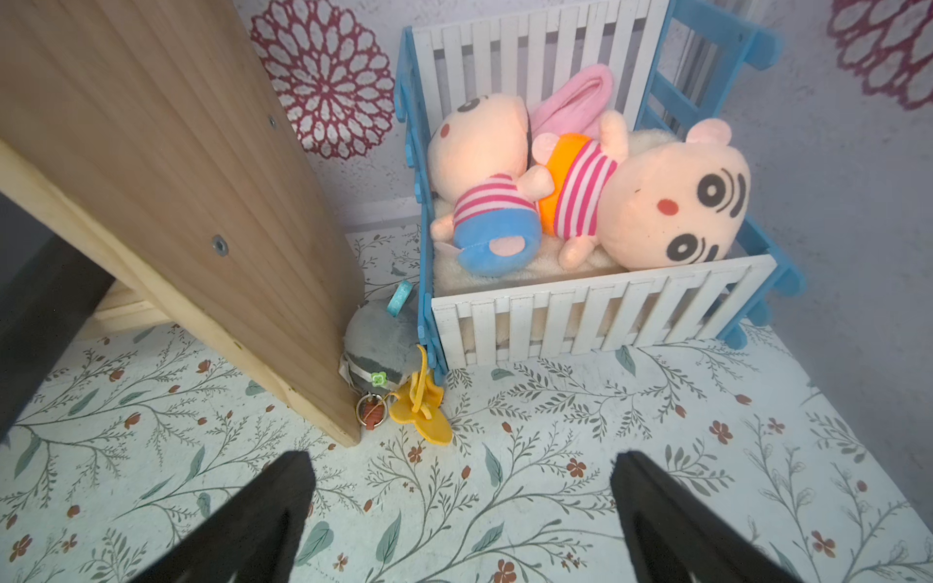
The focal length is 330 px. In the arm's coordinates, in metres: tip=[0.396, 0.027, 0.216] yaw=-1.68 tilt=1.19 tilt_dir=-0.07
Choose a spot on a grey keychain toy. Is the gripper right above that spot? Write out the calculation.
Grey keychain toy: at (378, 349)
Spot straight below the gripper: (491, 546)
Error right in the picture ≈ -0.085 m
Error up in the picture ≈ 0.116 m
Picture right, in the arm's axes = (cos(yaw), sin(yaw)) = (cos(-1.68), sin(-1.68)) = (-0.109, -0.994)
Picture up, in the arm's axes = (-sin(yaw), cos(yaw)) = (0.994, -0.109)
Move = error right · picture right + error up · picture up = -0.085 · (-0.109, -0.994) + 0.116 · (0.994, -0.109) = (0.125, 0.072) m
Goal = tip + move = (0.396, 0.027) + (0.125, 0.072) = (0.521, 0.099) m
Distance to move = √(0.125² + 0.072²) = 0.144 m
Lined up (within 0.02 m)? 0.144 ≥ 0.02, so no
